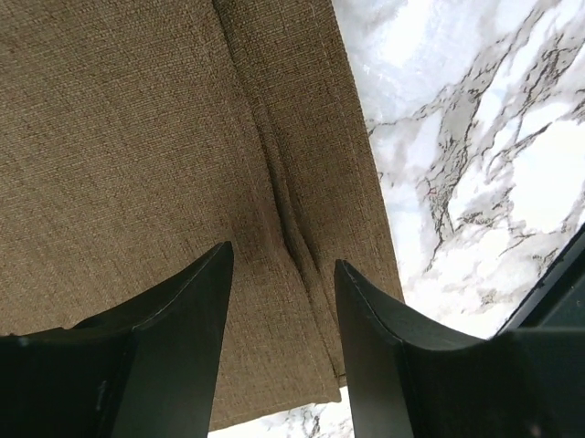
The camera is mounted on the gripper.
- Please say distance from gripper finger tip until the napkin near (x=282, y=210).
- I'd put it at 0.027 meters.
